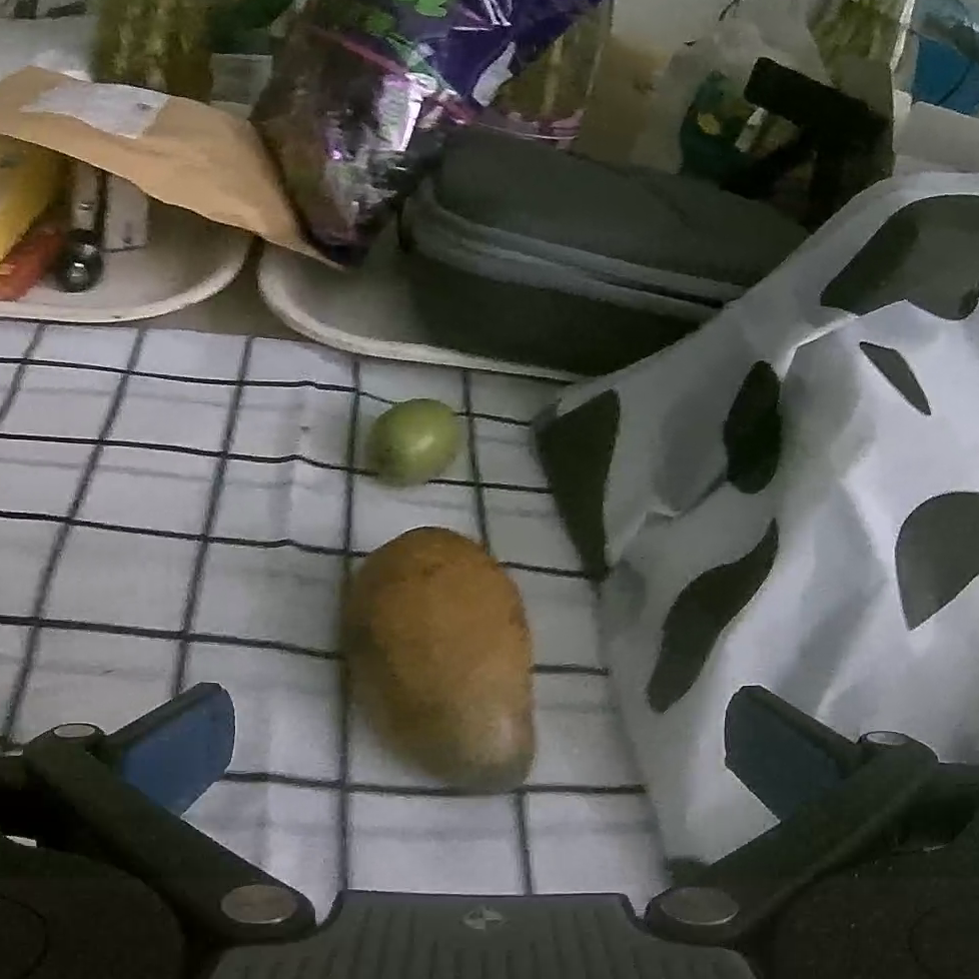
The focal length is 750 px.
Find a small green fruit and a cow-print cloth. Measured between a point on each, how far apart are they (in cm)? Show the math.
Small green fruit: at (416, 438), depth ~ 24.9 cm
Cow-print cloth: at (961, 487), depth ~ 19.7 cm
Difference in the image plane ~ 17.0 cm
Depth difference = 24.9 - 19.7 = 5.2 cm
Total distance = sqrt(difference in the image plane**2 + depth difference**2) = sqrt(17.0**2 + 5.2**2) = 17.8 cm
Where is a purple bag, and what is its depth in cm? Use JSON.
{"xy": [393, 54], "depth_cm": 28.2}
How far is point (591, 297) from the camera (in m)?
0.270
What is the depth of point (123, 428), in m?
0.247
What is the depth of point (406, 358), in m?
0.291
